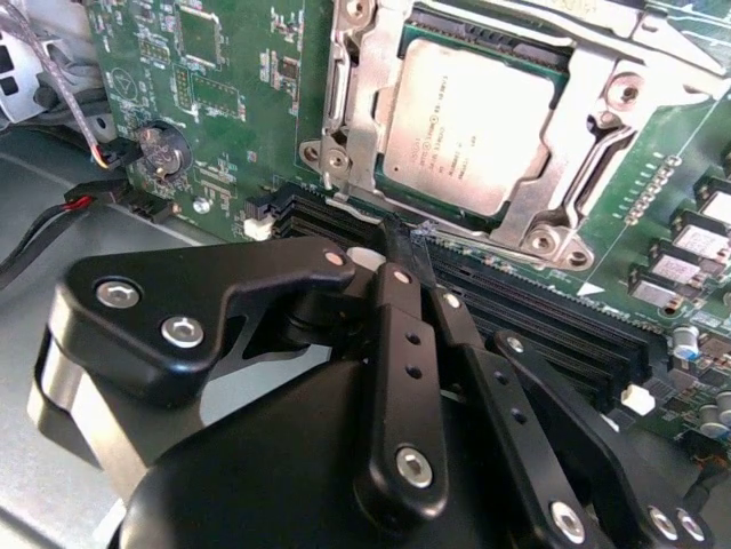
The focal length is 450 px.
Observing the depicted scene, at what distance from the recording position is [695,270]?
0.120m

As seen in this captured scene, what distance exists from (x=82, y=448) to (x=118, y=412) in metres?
0.022

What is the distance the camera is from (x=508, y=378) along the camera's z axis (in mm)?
95

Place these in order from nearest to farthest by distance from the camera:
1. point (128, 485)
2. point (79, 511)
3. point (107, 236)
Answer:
point (128, 485) < point (79, 511) < point (107, 236)

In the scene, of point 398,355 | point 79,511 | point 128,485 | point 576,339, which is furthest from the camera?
point 576,339

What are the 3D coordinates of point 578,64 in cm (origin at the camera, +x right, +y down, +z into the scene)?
(4.9, -4.7, 10.2)

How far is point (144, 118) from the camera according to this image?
0.184 metres

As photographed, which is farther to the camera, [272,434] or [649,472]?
[649,472]

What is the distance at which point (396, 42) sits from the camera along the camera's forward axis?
11.6cm

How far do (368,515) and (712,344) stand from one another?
0.433ft

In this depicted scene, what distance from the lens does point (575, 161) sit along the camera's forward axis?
0.382 ft

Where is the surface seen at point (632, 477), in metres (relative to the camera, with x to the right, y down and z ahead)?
(0.052, 0.040, 0.087)

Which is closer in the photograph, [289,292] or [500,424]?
[500,424]

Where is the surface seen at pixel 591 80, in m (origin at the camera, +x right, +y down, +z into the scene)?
(0.052, -0.044, 0.103)

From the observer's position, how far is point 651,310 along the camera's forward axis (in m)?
0.141

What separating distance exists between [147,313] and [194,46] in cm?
11.7

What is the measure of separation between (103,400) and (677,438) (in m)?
0.195

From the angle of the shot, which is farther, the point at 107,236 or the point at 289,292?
the point at 107,236

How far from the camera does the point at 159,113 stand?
17.8cm

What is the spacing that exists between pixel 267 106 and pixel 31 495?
5.50 inches

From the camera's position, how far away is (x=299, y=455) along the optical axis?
0.215 feet

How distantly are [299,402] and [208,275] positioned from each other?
0.031m

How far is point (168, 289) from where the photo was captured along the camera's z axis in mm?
79
